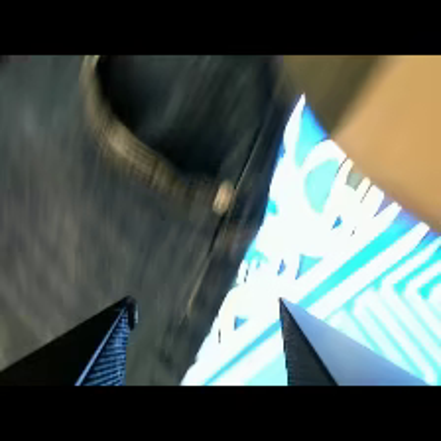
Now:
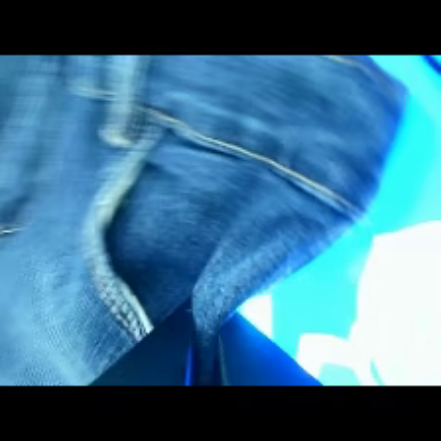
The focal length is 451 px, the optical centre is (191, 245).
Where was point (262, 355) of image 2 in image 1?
on the gripper
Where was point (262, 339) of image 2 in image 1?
on the gripper
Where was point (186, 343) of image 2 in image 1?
on the gripper
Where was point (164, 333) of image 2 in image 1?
on the gripper
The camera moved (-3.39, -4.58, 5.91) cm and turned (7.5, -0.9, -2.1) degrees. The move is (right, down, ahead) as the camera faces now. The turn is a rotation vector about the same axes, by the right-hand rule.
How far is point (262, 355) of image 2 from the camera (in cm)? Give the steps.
In image 1: it moves with the camera, so can't triangulate
Estimated depth ≈ 11.4 cm
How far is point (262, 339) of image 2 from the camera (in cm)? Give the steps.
In image 1: it moves with the camera, so can't triangulate
Estimated depth ≈ 12.4 cm
